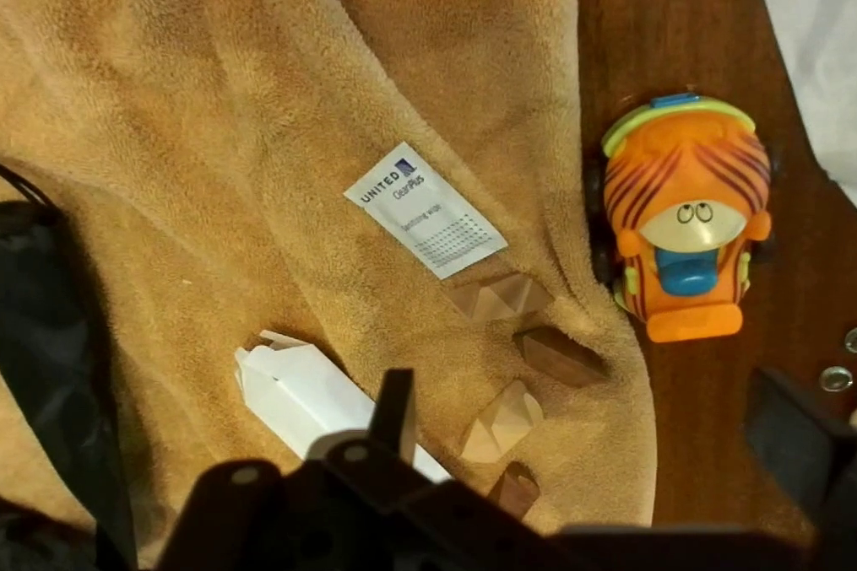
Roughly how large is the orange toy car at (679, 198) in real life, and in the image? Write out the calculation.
Real span ~ 12.4 cm
Edges: (670, 96), (693, 338)
Apparent span = sqrt((693 - 670)**2 + (338 - 96)**2) = 243 px
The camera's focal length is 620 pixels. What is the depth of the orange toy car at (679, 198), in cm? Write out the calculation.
Depth = focal length * real span / apparent span = 620 * 12.4 / 243 = 31.6 cm
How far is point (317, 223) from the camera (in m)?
0.357
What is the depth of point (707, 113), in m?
0.297
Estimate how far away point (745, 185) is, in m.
0.288
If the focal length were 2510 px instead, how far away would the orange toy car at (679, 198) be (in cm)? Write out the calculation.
Depth = focal length * real span / apparent span = 2510 * 12.4 / 243 = 128.1 cm
